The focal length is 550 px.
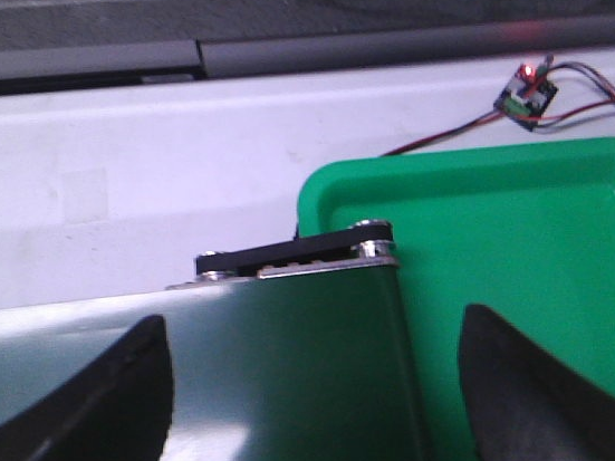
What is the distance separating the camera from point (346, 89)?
426mm

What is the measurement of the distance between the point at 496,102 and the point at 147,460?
386 millimetres

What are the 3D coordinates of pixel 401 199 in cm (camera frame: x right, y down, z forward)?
(6.6, -2.2, 38.5)

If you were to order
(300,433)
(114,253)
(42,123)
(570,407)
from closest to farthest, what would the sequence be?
1. (570,407)
2. (300,433)
3. (114,253)
4. (42,123)

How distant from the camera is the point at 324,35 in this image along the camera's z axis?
0.40 meters

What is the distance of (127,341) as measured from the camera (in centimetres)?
9.9

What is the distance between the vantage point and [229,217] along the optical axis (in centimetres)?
38.2

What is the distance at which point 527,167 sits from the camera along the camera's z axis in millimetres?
379

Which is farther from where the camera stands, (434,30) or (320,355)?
(434,30)

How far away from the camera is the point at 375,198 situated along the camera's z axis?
14.97 inches

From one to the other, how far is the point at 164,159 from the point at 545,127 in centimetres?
28.4

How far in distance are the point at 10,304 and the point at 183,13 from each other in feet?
0.70

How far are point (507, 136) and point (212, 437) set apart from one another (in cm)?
29.4

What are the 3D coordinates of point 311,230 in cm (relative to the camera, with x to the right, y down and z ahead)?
(0.3, 0.0, 34.4)

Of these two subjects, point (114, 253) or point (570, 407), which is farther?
point (114, 253)

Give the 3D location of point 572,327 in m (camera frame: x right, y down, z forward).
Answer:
(0.173, 0.063, 0.365)

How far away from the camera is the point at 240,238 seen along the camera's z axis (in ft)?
1.23

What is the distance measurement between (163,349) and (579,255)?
352 millimetres

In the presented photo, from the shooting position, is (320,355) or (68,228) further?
(68,228)

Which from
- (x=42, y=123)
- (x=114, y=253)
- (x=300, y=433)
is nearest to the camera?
(x=300, y=433)

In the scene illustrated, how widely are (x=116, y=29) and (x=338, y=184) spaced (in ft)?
0.57

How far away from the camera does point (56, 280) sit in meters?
0.36

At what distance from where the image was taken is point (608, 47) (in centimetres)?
44.5
